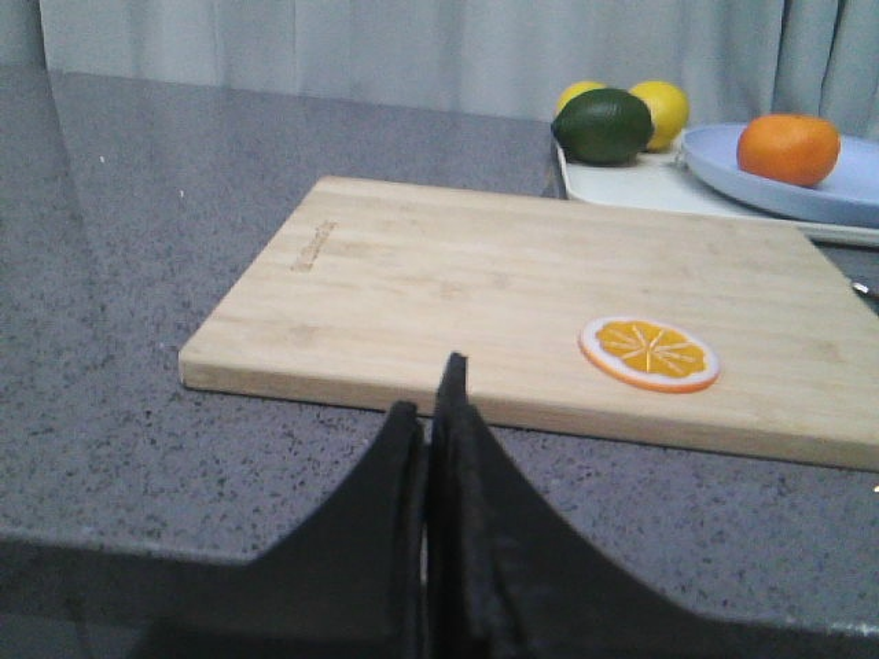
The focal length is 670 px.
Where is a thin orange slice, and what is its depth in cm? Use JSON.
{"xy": [654, 356], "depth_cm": 29.0}
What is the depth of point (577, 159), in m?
0.604
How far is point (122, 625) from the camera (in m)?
0.218
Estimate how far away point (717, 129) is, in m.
0.634
